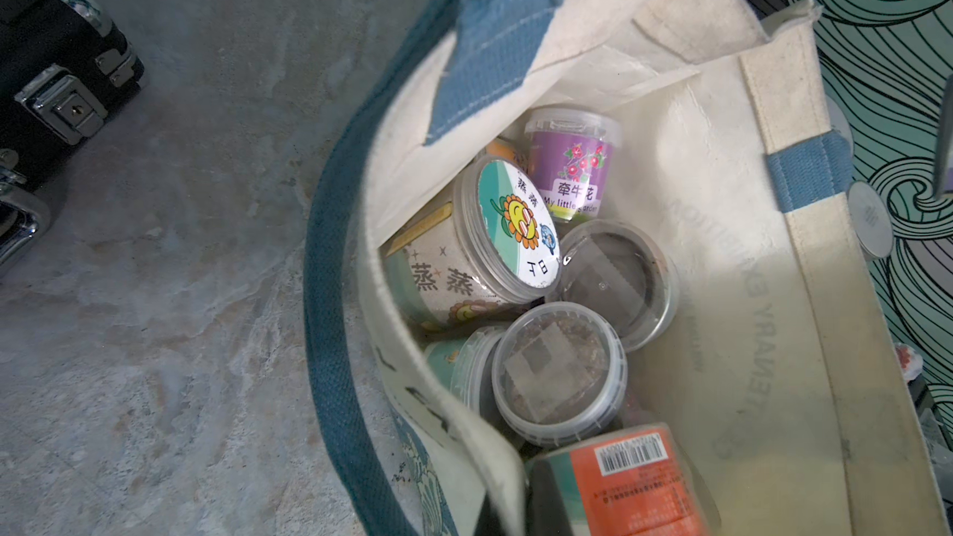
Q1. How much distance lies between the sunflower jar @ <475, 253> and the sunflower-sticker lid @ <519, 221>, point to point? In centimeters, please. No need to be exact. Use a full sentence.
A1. The Euclidean distance from the sunflower jar @ <475, 253> to the sunflower-sticker lid @ <519, 221> measures 3 cm.

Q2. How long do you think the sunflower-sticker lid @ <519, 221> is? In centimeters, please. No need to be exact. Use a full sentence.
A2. The real-world length of the sunflower-sticker lid @ <519, 221> comes to approximately 7 cm.

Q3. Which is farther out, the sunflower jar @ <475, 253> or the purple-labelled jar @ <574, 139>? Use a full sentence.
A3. Between the sunflower jar @ <475, 253> and the purple-labelled jar @ <574, 139>, the one lying at greater depth is the purple-labelled jar.

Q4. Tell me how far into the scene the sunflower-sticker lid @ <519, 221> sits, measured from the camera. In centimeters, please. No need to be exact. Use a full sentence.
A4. The sunflower-sticker lid @ <519, 221> lies at roughly 22 cm from the camera.

